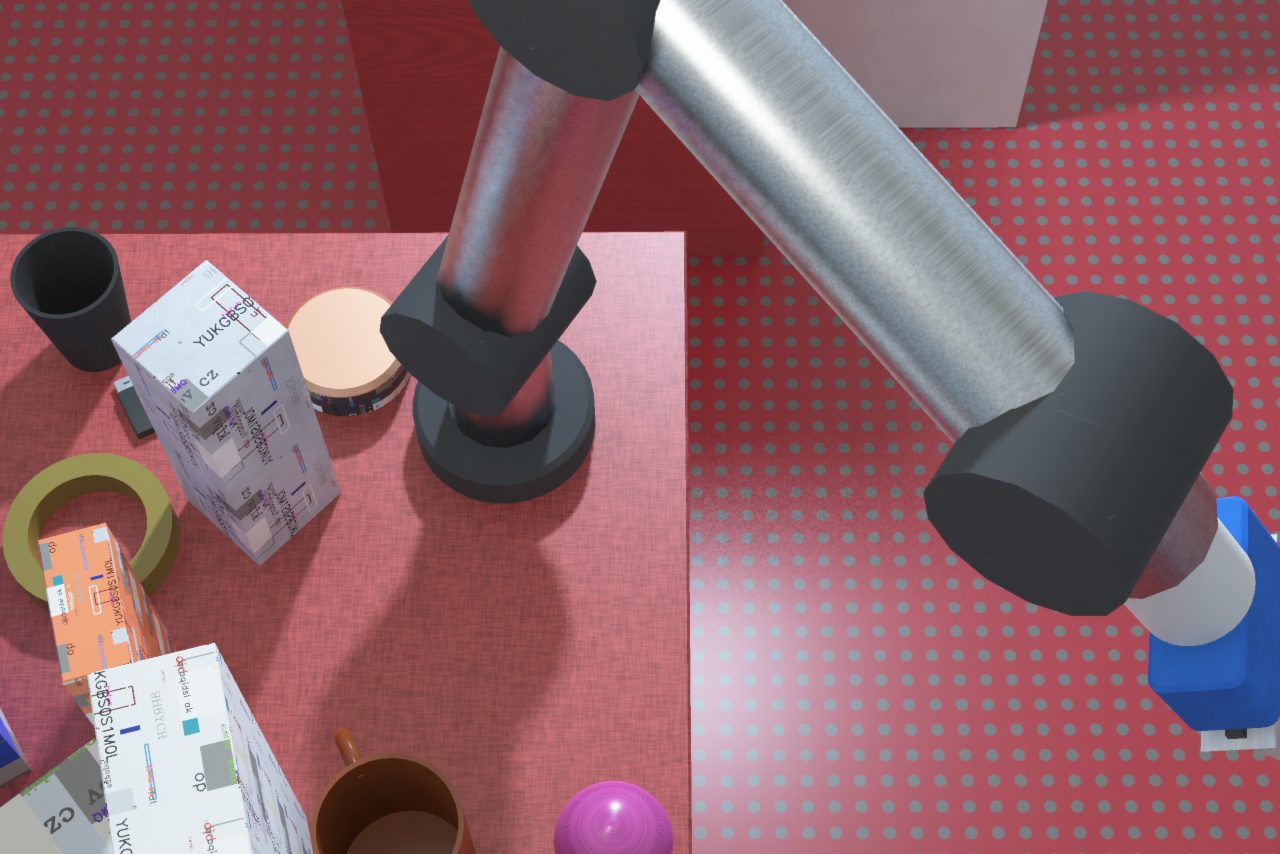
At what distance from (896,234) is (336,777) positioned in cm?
50.7

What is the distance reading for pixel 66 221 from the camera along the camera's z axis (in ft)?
8.173

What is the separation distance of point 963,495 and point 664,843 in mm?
433

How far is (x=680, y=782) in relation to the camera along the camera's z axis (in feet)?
4.079

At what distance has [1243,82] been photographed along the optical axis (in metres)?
2.566

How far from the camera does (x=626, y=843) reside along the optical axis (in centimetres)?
115.7

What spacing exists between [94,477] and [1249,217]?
5.282 ft

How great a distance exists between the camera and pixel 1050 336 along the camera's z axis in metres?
0.810

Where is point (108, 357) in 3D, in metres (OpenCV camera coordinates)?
(-0.356, -0.047, 1.369)

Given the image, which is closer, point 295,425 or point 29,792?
point 29,792

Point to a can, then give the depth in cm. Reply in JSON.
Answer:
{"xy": [345, 351], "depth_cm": 134.8}

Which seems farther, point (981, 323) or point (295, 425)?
point (295, 425)

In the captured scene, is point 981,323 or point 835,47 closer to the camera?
point 981,323

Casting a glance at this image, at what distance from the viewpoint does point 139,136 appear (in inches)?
100.36

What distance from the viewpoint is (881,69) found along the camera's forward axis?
2.433m

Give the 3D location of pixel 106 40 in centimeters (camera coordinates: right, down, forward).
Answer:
(-68.4, -49.6, 262.1)

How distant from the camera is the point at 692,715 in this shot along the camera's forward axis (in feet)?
7.166

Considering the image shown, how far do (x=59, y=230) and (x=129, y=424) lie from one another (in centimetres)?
13.6
